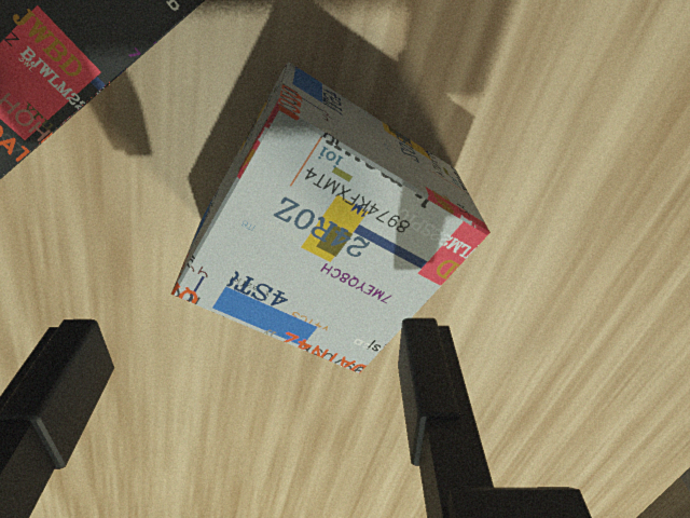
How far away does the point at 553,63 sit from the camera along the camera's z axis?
0.450ft

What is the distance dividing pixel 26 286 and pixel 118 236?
0.042 metres

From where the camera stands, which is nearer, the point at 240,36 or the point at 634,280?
the point at 240,36

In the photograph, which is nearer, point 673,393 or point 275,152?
point 275,152

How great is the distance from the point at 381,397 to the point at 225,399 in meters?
0.068

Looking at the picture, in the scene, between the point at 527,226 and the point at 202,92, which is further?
the point at 527,226

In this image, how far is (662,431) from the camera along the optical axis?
0.237 m

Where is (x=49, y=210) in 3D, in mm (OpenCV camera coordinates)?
(-95, -15, 157)

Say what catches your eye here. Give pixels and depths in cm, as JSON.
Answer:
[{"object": "box", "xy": [328, 227], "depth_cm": 11.8}]

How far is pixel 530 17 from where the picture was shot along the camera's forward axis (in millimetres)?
130

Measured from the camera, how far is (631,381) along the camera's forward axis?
216 mm

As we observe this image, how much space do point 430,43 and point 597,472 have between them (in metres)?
0.236

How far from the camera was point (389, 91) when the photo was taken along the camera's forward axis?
140mm

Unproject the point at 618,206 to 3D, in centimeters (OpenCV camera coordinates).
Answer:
(9.2, -1.8, 16.5)

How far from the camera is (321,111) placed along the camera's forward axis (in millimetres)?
116

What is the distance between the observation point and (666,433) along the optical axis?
23.9cm

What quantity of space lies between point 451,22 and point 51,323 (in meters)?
0.172

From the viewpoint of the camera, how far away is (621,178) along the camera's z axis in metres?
0.159
